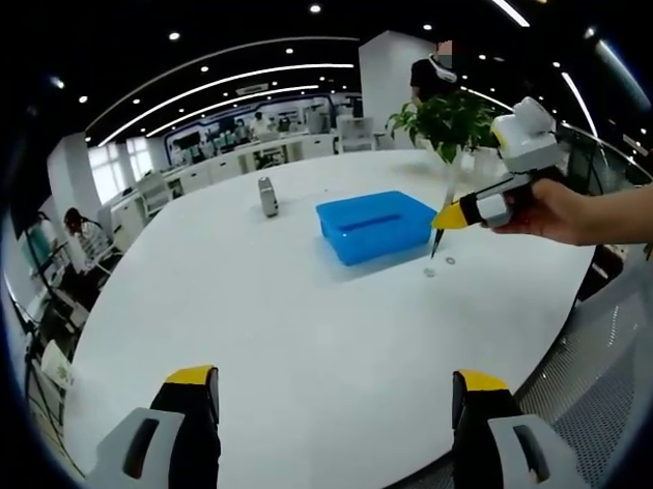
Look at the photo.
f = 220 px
Input: How far does pixel (446,130) sit from pixel (463,108) in millimetres? Answer in JSON.
Output: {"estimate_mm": 108}
Input: Say how far pixel (350,173) is from pixel (328,383). (Unit: millimetres) Answer in JSON.
Output: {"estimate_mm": 679}
Input: Determine whether pixel (328,383) or pixel (194,130) is closer to the camera. Answer in JSON.
Output: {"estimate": "pixel (328,383)"}
Input: How far does the camera sit from pixel (309,252) in millimetres? Answer in JSON.
Output: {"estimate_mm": 345}
Input: Give me the range from the camera to pixel (463,108). (Unit: millimetres) Answer in JSON.
Output: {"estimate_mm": 493}
Input: How far back from the lens is pixel (350,173) in millimetres? Answer in JSON.
Output: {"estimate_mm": 729}
Input: Pick the farther one: pixel (223,114) or pixel (446,130). Answer in JSON.
Output: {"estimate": "pixel (223,114)"}
